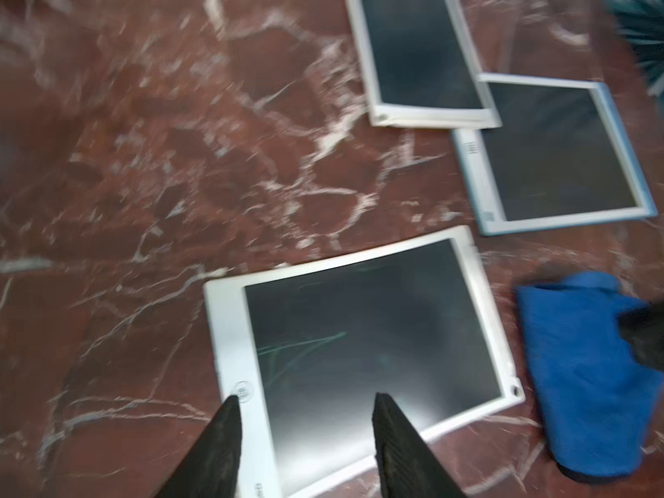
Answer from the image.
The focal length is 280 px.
I want a half-size crop that excludes the white-framed tablet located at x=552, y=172. Which half do I discard, right or left?
Answer:
right
Imagine arms parked at each side of the frame. Which arm, left or right, would need to stretch less to reach the white-framed tablet?
Answer:
right
